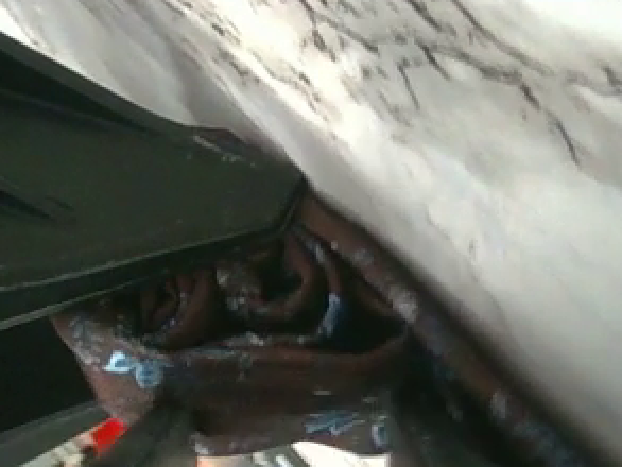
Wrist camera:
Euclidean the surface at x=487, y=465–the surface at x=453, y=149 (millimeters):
39
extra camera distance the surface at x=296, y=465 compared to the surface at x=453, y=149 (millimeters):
290
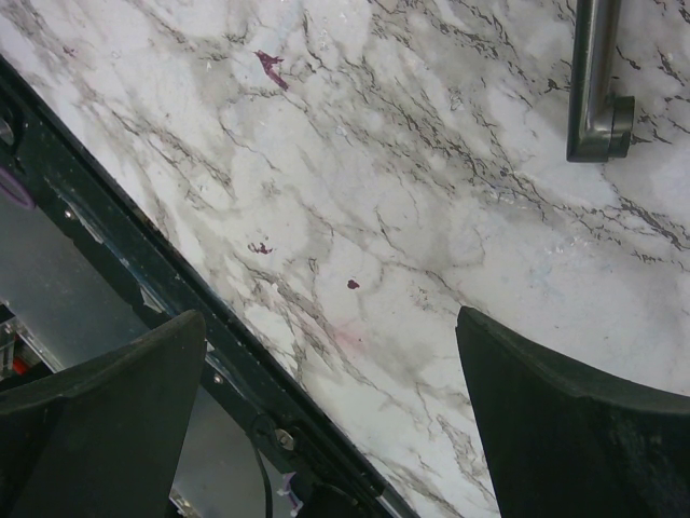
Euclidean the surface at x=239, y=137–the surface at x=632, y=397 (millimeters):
270
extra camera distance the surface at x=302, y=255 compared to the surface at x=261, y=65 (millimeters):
60
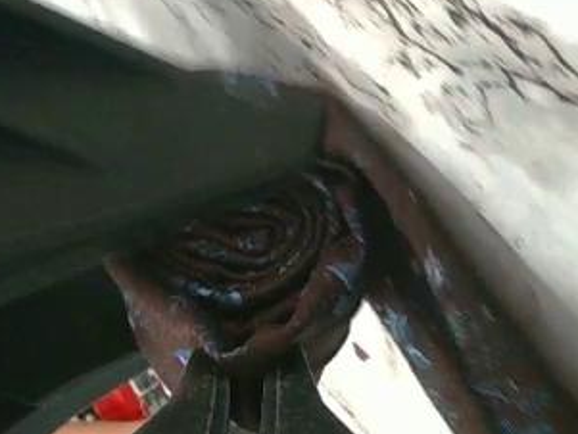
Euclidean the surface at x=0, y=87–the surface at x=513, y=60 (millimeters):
93
